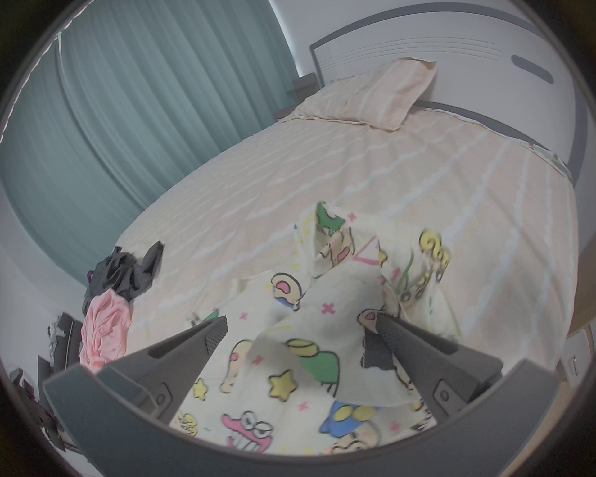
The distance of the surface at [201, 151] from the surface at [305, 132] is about one hundred four centimetres.
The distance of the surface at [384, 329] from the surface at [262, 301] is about ten centimetres.
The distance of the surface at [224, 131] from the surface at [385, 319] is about one hundred fifty-one centimetres.
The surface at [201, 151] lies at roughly one hundred nine centimetres from the camera.
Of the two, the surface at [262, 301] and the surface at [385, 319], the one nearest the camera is the surface at [385, 319].
